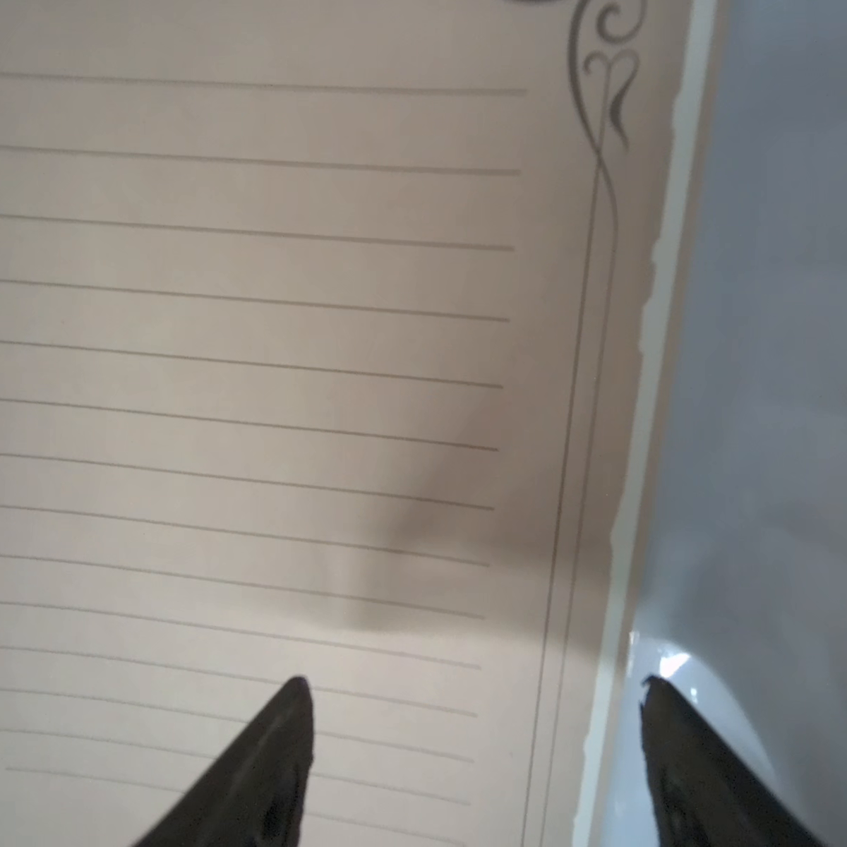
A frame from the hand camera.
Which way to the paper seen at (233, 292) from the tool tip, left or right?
For the paper seen at (233, 292), it's left.
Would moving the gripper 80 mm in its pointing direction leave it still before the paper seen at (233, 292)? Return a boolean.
False
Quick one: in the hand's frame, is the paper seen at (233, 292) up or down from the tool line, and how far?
You'd move 67 mm up.
